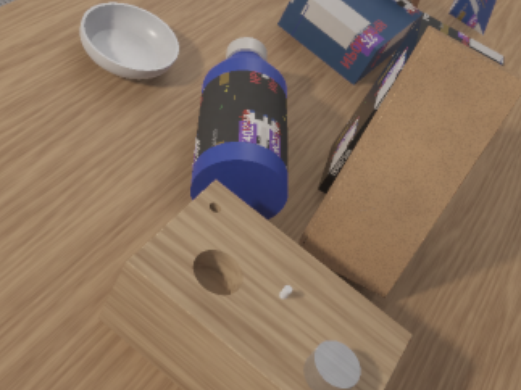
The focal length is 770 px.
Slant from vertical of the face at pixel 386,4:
90 deg
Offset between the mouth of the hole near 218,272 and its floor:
0.7 inches
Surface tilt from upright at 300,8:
0 deg
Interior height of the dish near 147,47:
0.6 inches
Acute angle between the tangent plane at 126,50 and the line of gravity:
90 deg
